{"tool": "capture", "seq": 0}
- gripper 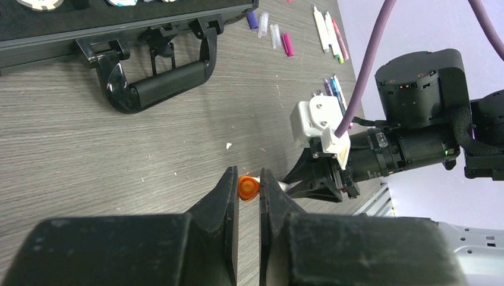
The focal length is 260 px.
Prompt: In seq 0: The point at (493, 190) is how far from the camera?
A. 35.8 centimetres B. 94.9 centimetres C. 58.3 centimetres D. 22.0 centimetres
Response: C

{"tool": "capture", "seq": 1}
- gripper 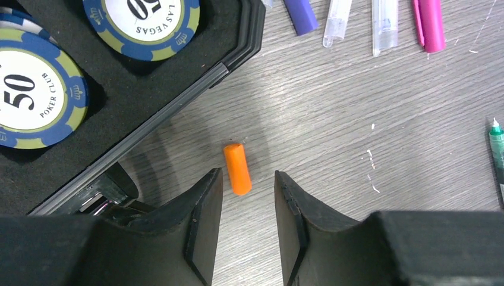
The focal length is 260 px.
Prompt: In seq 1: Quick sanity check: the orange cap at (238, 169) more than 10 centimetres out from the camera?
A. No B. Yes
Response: B

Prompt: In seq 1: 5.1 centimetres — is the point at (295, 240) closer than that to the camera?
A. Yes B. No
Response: B

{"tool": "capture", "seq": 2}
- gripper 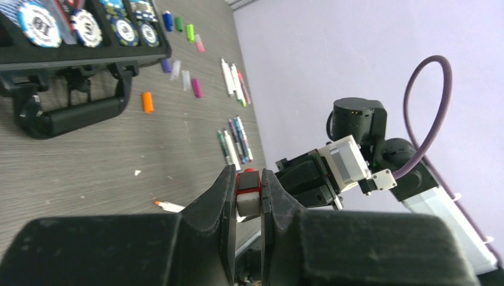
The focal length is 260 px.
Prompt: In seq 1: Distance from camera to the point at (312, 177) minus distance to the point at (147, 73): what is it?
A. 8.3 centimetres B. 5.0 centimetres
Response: A

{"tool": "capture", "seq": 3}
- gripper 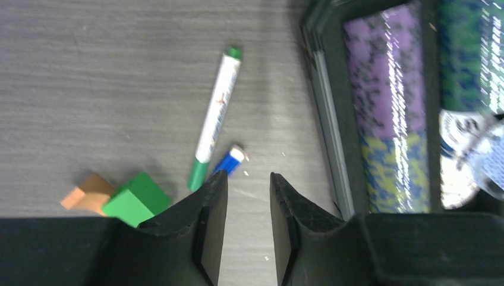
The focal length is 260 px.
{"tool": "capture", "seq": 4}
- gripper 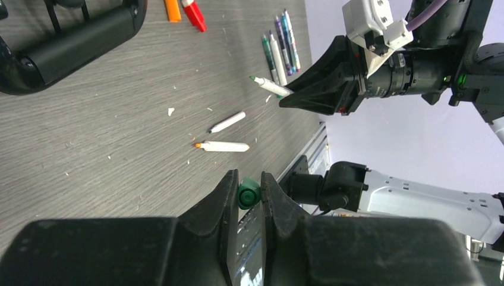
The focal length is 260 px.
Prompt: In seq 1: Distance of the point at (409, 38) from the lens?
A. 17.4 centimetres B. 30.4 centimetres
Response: A

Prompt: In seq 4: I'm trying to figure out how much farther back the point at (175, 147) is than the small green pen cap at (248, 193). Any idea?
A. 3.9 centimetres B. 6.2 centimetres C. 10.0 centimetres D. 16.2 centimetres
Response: D

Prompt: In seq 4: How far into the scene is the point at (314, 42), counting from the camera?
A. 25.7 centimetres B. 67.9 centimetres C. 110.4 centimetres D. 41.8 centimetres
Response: B

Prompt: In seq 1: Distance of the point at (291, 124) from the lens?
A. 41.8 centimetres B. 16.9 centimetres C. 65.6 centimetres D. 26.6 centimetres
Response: B

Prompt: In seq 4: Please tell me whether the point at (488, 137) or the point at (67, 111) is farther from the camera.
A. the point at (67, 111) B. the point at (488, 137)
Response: B

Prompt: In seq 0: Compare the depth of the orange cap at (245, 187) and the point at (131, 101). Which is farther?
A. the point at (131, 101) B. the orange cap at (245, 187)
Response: A

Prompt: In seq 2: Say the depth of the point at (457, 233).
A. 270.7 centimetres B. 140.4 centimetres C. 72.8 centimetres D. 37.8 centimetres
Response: D

